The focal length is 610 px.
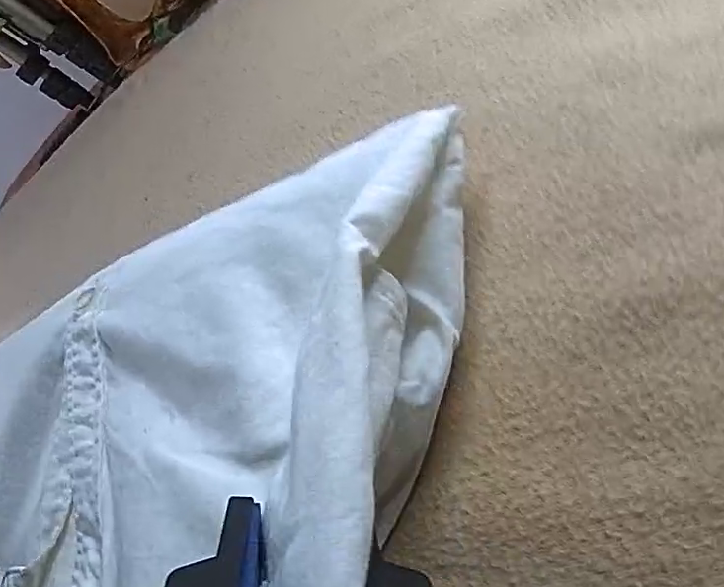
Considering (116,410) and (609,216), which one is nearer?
(609,216)

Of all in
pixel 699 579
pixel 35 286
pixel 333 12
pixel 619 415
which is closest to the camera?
pixel 699 579

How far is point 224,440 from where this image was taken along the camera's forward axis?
139 millimetres

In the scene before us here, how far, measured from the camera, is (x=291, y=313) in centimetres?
15.0

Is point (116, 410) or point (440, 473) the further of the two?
point (116, 410)

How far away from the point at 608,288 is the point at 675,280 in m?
0.015

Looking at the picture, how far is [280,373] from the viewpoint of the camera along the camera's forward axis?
5.53 inches

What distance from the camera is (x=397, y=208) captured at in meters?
0.137

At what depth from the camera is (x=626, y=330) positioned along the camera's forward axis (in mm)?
116

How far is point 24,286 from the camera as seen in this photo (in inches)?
14.82

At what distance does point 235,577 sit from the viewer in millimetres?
87

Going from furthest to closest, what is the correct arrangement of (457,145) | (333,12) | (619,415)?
(333,12) > (457,145) > (619,415)

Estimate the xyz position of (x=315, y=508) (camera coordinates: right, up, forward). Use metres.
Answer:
(-0.007, -0.036, 0.098)

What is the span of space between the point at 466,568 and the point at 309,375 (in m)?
0.051

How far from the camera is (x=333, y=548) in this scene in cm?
9.1

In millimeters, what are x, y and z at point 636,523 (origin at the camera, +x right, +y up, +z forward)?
(52, -40, 98)

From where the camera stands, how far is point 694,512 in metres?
0.092

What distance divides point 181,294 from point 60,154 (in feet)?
1.239

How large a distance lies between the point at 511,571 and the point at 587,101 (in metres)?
0.116

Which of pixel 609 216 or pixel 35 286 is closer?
pixel 609 216

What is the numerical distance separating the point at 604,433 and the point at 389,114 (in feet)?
0.414

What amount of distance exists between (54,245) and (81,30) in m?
0.196

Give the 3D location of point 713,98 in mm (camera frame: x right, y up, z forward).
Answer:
(85, 49, 124)
